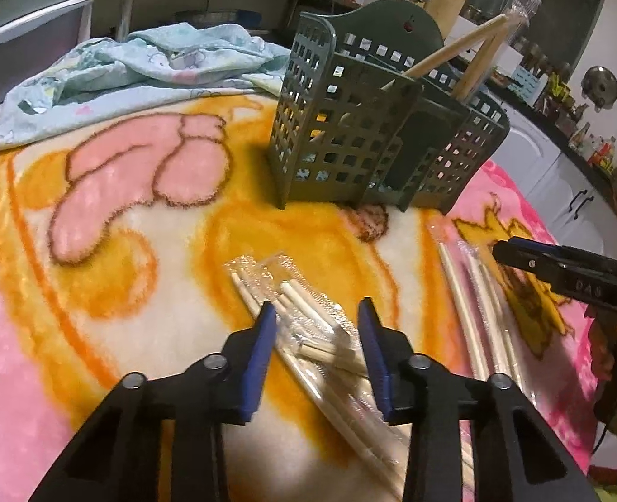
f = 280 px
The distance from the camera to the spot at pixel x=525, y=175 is 109 cm.
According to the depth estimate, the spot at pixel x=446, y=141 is 18 cm from the camera.
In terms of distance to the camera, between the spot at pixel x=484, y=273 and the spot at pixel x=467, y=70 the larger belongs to the spot at pixel x=484, y=273.
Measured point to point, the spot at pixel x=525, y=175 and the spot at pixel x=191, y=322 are 158 cm apart.
